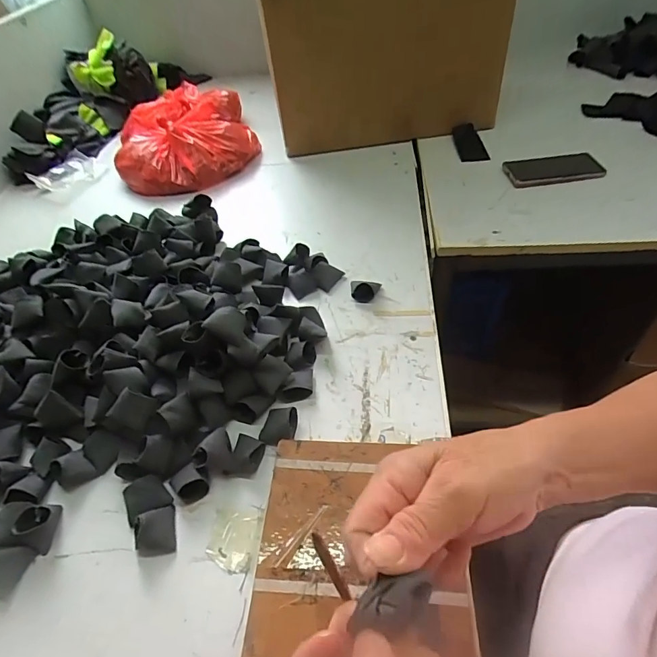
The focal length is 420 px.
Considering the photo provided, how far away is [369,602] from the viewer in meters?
0.176

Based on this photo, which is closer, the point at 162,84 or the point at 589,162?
the point at 589,162

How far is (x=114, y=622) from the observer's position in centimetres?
36.5

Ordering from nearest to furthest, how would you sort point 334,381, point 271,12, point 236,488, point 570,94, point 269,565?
point 269,565
point 236,488
point 334,381
point 271,12
point 570,94

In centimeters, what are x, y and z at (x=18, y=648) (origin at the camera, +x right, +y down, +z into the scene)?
(-26.0, 26.9, 35.8)

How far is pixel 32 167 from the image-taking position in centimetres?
90.3

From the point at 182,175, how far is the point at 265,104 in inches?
15.88

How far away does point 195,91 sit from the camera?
100.9 centimetres

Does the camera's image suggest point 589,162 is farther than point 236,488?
Yes

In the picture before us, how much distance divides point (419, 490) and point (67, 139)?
110.0 centimetres

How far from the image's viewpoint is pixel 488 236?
661mm

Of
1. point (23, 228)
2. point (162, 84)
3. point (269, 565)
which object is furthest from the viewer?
point (162, 84)

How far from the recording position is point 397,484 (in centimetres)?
20.6

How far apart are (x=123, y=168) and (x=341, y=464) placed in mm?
745

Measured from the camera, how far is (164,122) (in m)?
0.840

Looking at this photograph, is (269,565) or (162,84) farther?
(162,84)

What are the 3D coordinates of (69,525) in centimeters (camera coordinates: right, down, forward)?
(-25.6, 19.6, 42.2)

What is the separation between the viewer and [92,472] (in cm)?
45.1

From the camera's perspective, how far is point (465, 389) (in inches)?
43.85

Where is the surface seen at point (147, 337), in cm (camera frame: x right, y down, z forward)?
(-20.7, 1.1, 48.7)

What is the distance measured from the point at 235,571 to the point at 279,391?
184mm

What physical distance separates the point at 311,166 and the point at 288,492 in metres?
0.682

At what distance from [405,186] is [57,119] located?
0.818m
